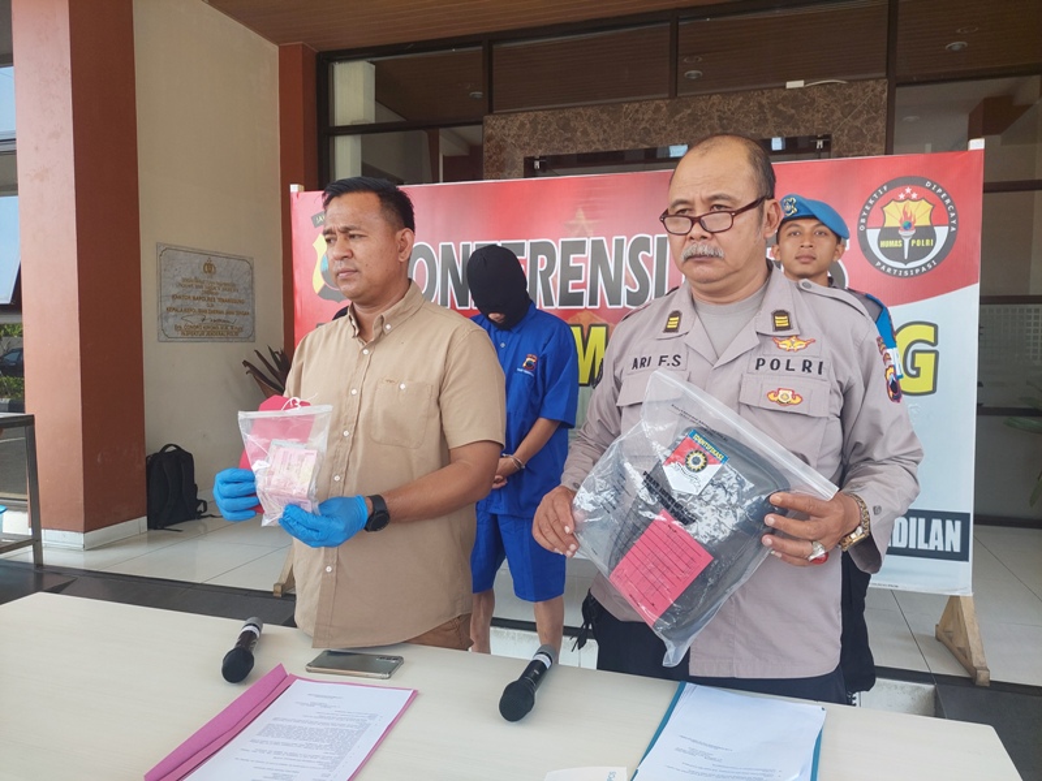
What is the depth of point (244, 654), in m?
1.307
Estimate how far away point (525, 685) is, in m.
1.186
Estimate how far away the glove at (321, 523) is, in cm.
123.0
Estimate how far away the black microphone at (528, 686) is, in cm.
121.4
